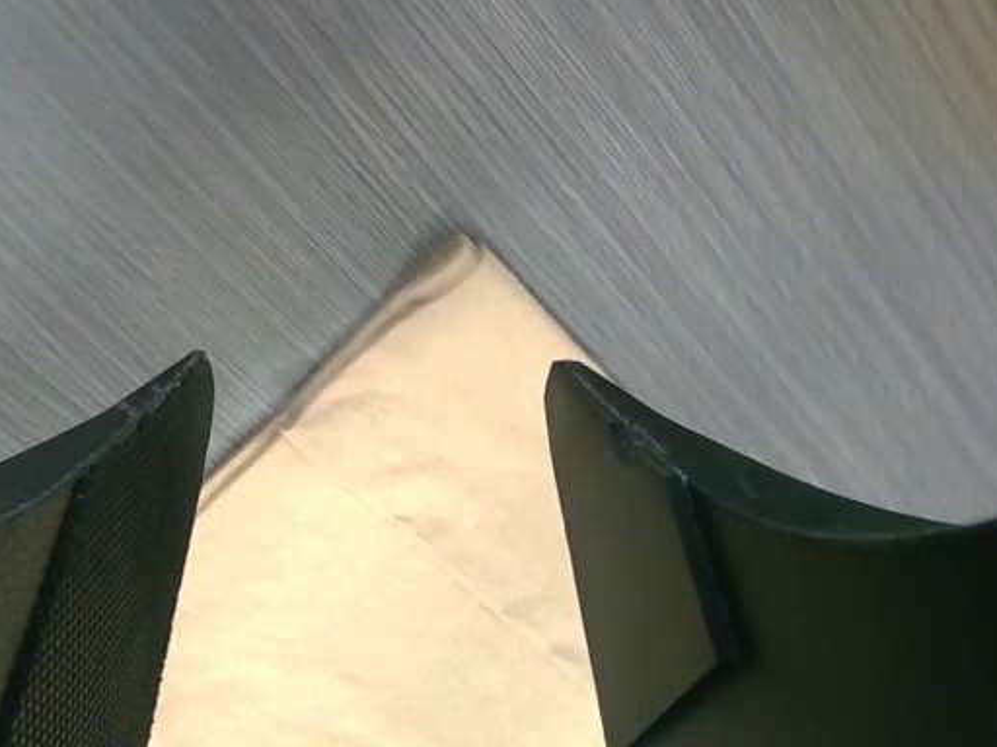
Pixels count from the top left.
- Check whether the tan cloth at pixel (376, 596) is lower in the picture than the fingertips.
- Yes.
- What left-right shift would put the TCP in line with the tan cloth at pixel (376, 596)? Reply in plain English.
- 6 millimetres to the left.
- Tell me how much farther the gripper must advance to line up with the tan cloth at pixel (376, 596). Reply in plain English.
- Estimated 12 millimetres.
